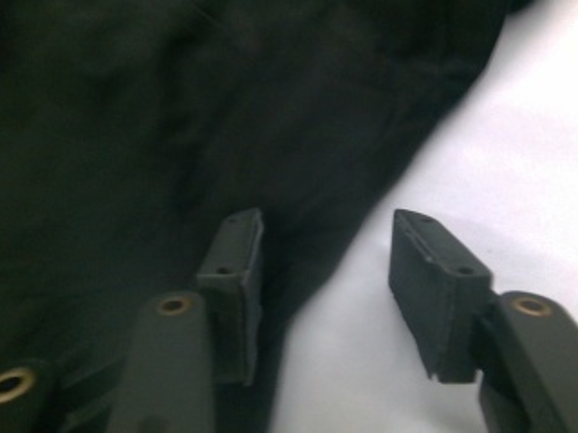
(1) Please tell me the depth of the point at x=327, y=388 as seen from the camera. Answer in a sentence.
Solution: From the viewpoint of this photo, the point at x=327, y=388 is 107 mm away.
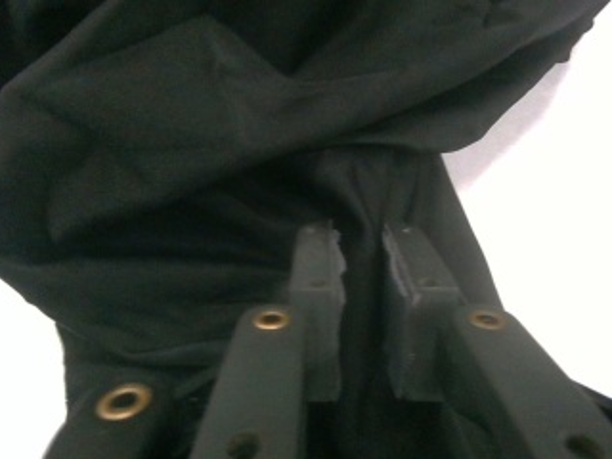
(2) Please tell me the depth of the point at x=163, y=94 as seen from the camera. Answer in a sentence.
Solution: From the viewpoint of this photo, the point at x=163, y=94 is 93 mm away.
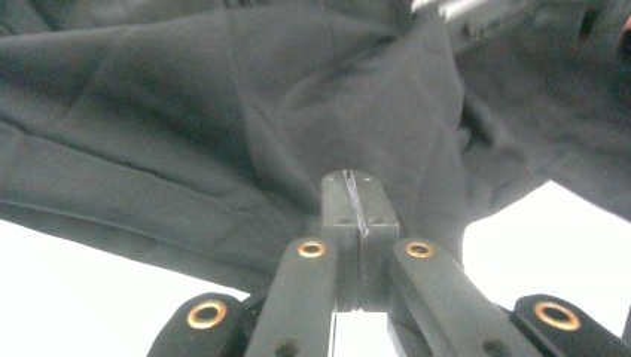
(3) Please tell me the depth of the point at x=3, y=119 as seen from the camera. Answer in a sentence.
Solution: From the viewpoint of this photo, the point at x=3, y=119 is 95 mm away.
